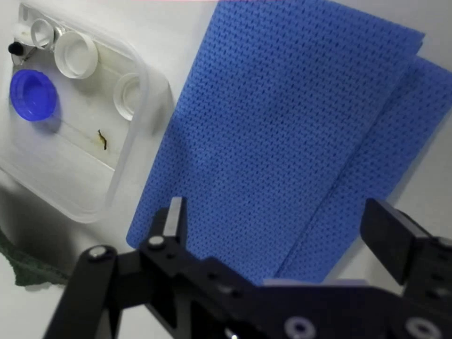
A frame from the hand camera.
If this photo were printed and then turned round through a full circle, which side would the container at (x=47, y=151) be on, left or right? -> left
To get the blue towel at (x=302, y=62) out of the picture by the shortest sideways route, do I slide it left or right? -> right
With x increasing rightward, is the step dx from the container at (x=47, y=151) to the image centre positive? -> yes
